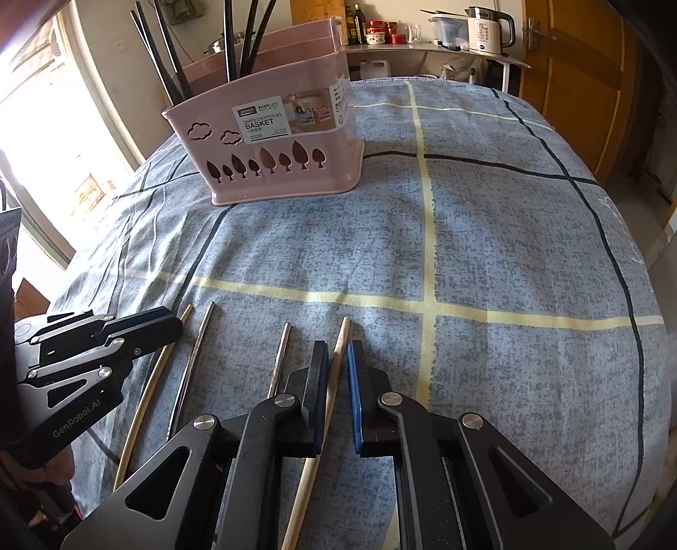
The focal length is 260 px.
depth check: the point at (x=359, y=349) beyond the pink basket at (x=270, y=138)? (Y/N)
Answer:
N.
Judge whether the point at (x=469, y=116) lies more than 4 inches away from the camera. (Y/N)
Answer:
Y.
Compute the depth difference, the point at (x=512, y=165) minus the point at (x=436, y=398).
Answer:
3.1 inches.
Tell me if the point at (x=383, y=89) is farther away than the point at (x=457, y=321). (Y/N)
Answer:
Y.
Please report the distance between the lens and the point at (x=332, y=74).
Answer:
5.0 inches.
